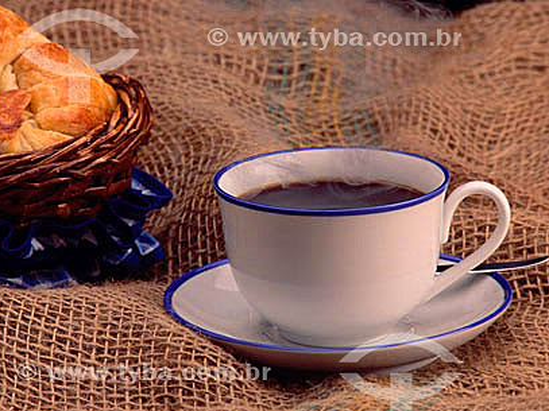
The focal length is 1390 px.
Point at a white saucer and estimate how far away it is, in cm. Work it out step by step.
Position in the image: (378, 355)
Opposite edges: (167, 309), (486, 328)
Apparent span = sqrt((486 - 167)^2 + (328 - 309)^2) = 320 px
Actual span: about 13.1 cm
Depth = focal length * actual span / apparent span = 1390 * 13.1 / 320 = 56.9 cm
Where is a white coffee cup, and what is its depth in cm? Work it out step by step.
Position in the image: (344, 244)
Opposite edges: (228, 249), (506, 231)
Apparent span = sqrt((506 - 228)^2 + (249 - 231)^2) = 279 px
Actual span: about 10.9 cm
Depth = focal length * actual span / apparent span = 1390 * 10.9 / 279 = 54.3 cm
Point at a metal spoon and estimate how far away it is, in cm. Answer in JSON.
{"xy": [501, 266], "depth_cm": 60.3}
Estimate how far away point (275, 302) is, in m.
0.552
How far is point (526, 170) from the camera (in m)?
0.744
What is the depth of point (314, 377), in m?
0.565
